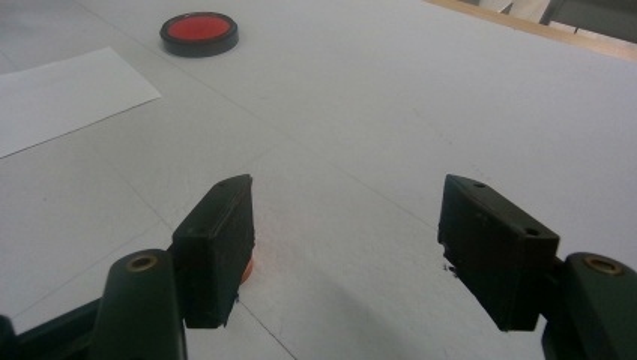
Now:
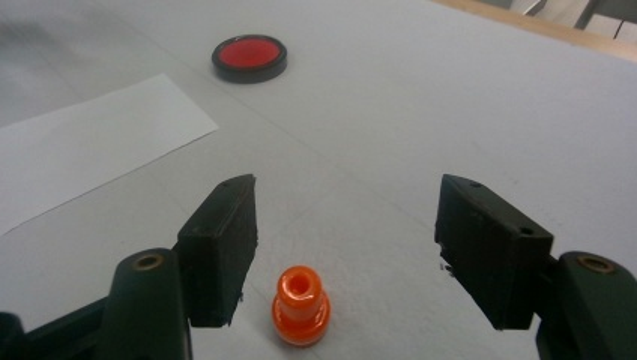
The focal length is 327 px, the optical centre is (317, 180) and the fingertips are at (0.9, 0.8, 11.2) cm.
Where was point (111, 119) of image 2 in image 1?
[48, 87]
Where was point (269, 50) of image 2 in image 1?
[219, 25]
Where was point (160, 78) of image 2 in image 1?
[104, 51]
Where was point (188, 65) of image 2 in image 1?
[136, 39]
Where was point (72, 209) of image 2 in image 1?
out of view
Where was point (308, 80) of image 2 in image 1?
[258, 54]
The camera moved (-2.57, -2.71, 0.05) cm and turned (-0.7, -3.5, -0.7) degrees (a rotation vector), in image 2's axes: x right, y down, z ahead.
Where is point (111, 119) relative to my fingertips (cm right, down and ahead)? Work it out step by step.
In image 1: (48, 87)
Lens distortion: small
With the camera's turn undone = (48, 87) rotated by (0.7, 3.5, 0.7) degrees = (80, 84)
Shift in y = 84 - 119 = -35 px
Pixels from centre = 84 - 180 = -96 px
Depth = (focal length * move down - pixels from centre * move ahead) / shift = (327 * (-2.71) - (-96) * 0.05) / (-35) = (-886.17 - (-4.8)) / (-35) = -881.37 / (-35) = 25.2 cm
Right of the camera ~ -16.0 cm
Down from the camera ~ -4.8 cm
Offset = (right, down, depth) - fingertips = (-16.0, -4.8, 25.2) - (0.9, 0.8, 11.2) = (-16.9, -5.6, 14.0) cm
Between the fingers? no
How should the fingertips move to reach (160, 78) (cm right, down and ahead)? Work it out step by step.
In image 1: (104, 51)
Lens distortion: small
With the camera's turn undone = (104, 51) rotated by (0.7, 3.5, 0.7) degrees = (132, 49)
Shift in y = 49 - 78 = -29 px
Pixels from centre = 49 - 180 = -131 px
Depth = (focal length * move down - pixels from centre * move ahead) / shift = (327 * (-2.71) - (-131) * 0.05) / (-29) = (-886.17 - (-6.55)) / (-29) = -879.62 / (-29) = 30.3 cm
Right of the camera ~ -14.7 cm
Down from the camera ~ -9.5 cm
Offset = (right, down, depth) - fingertips = (-14.7, -9.5, 30.3) - (0.9, 0.8, 11.2) = (-15.6, -10.3, 19.1) cm
Between the fingers? no
